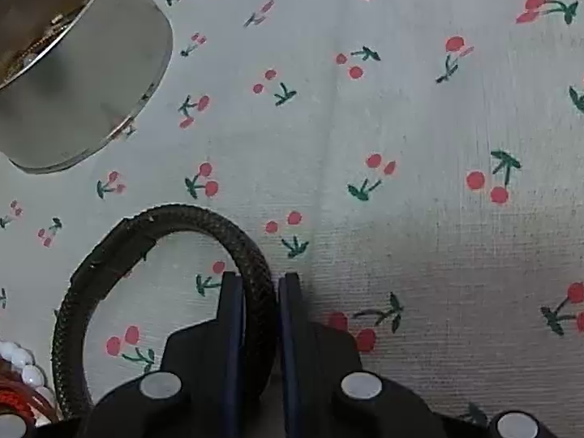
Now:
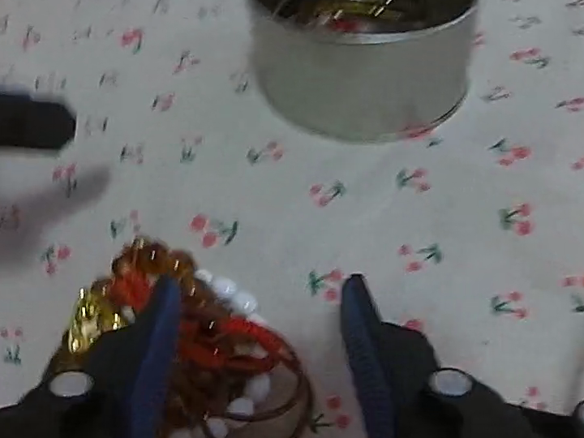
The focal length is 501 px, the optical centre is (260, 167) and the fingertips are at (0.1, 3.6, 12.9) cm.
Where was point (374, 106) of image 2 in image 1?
[70, 125]
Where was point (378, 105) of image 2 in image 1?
[74, 122]
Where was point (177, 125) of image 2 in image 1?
out of view
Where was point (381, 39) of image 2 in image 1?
[25, 68]
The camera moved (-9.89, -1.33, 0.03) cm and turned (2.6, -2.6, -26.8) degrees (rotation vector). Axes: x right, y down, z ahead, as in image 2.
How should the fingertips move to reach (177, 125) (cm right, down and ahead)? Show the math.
In image 1: out of view, so can't triangulate
Depth by eye ≈ 21.8 cm
Right of the camera = (x - centre x) * depth / focal length = (177 - 260) * 21.8 / 501 = -3.6 cm
Down from the camera = (y - centre y) * depth / focal length = (125 - 167) * 21.8 / 501 = -1.8 cm
Offset = (right, down, depth) - fingertips = (-3.6, -1.8, 21.8) - (0.1, 3.6, 12.9) = (-3.7, -5.4, 8.9) cm
Between the fingers? no
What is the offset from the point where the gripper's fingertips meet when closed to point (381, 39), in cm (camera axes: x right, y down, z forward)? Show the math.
In image 1: (25, 68)
Lens distortion: too large to triangulate
Depth by eye ≈ 16.4 cm
Right of the camera ≈ 4.2 cm
Down from the camera ≈ -4.4 cm
Offset = (right, down, depth) - fingertips = (4.2, -4.4, 16.4) - (0.1, 3.6, 12.9) = (4.1, -8.0, 3.5) cm
Between the fingers? no
